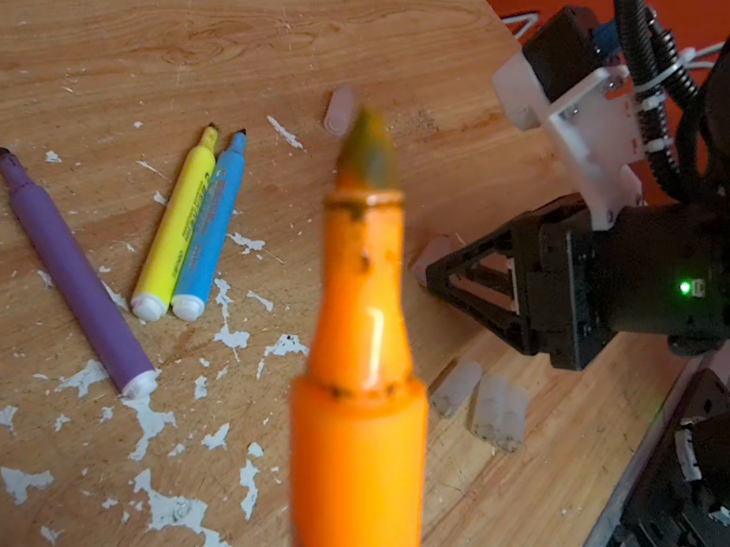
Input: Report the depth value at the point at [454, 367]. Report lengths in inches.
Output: Around 12.3 in.
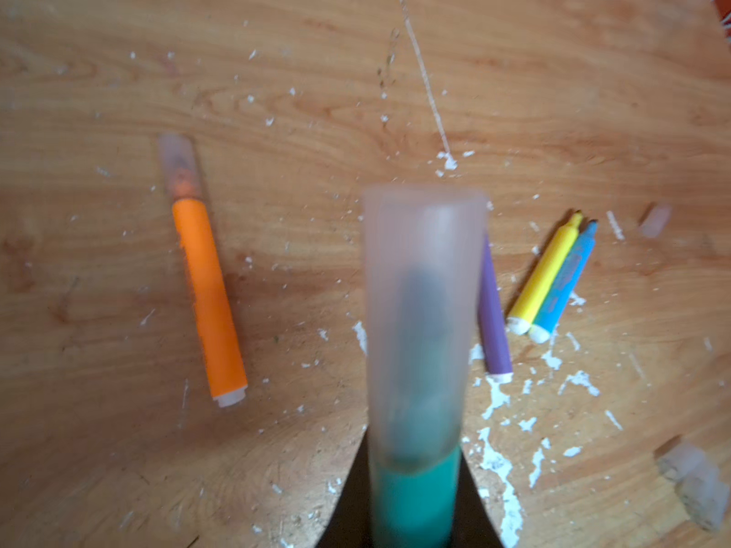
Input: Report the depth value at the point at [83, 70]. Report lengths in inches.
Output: Around 7.3 in.
